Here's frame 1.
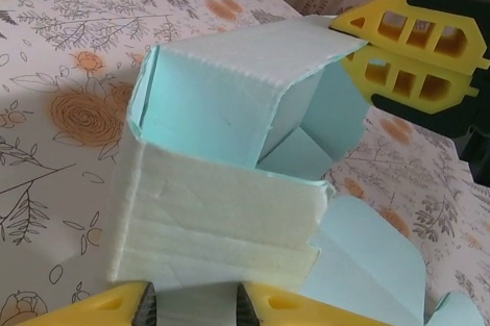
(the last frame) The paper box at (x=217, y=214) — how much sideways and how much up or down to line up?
About 4 millimetres right and 27 millimetres up.
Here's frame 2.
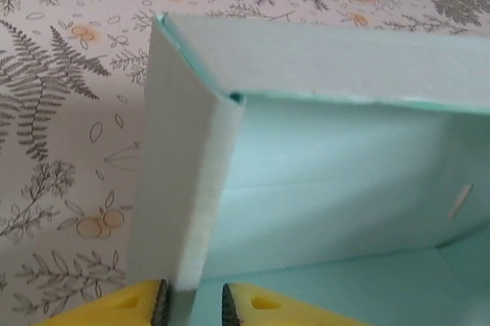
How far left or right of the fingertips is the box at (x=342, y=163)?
51 millimetres right, approximately.
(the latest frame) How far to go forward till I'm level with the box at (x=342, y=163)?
About 56 millimetres.
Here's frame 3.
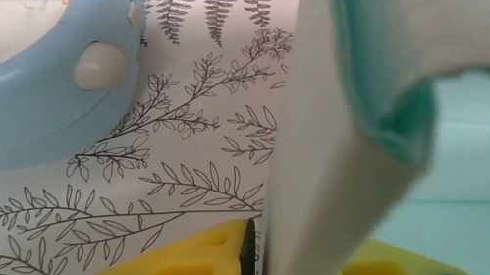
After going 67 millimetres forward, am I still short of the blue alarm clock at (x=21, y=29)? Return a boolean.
False
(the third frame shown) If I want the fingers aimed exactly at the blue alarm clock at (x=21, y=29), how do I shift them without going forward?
Adjust 75 millimetres left and 41 millimetres up.
